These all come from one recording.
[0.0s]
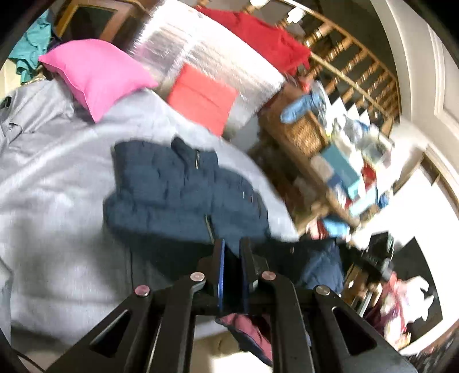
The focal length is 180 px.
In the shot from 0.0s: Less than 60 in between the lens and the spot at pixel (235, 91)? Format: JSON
{"value": true}
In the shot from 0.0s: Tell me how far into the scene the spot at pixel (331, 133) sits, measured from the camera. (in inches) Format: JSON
{"value_in": 36.5}
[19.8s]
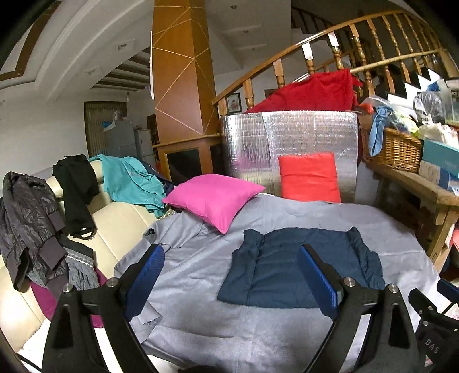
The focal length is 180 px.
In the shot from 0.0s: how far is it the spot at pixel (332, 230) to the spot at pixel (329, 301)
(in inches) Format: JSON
{"value_in": 59.6}
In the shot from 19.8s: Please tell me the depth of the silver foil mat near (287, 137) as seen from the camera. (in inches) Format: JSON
{"value_in": 45.1}
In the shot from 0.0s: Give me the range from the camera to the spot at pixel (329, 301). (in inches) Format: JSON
{"value_in": 2.2}
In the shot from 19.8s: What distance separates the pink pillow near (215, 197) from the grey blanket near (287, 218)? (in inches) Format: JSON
{"value_in": 14.5}
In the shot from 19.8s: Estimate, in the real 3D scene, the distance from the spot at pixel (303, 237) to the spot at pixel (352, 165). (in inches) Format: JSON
{"value_in": 34.8}
